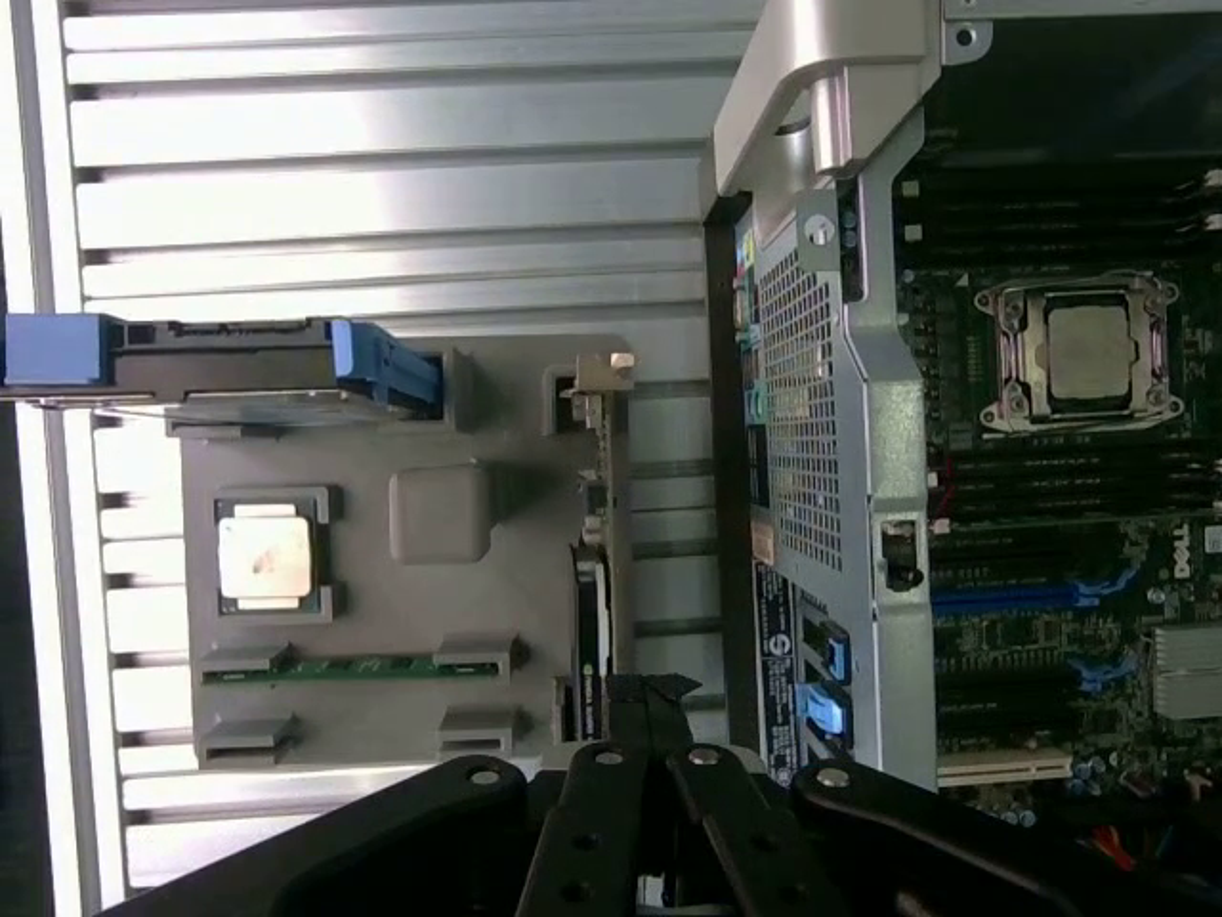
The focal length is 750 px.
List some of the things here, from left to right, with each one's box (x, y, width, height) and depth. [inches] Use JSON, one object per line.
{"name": "computer motherboard", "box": [735, 155, 487, 670], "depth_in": 13.9}
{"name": "silver heatsink", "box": [1153, 625, 69, 95], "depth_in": 14.0}

